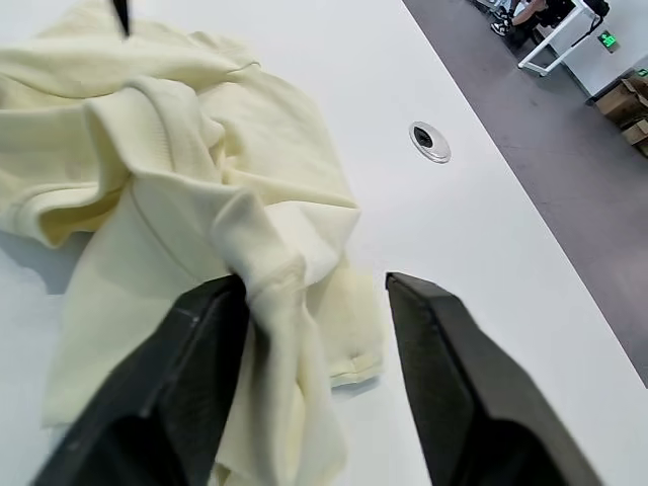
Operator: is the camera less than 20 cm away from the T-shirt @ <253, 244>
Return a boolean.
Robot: True
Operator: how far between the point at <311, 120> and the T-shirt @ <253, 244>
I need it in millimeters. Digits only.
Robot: 183
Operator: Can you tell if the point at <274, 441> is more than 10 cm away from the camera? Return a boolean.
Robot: False
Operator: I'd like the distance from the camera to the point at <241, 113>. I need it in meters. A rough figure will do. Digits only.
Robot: 0.21
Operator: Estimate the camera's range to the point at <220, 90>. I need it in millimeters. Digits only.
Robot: 212
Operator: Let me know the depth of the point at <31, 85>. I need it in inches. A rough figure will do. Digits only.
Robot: 6
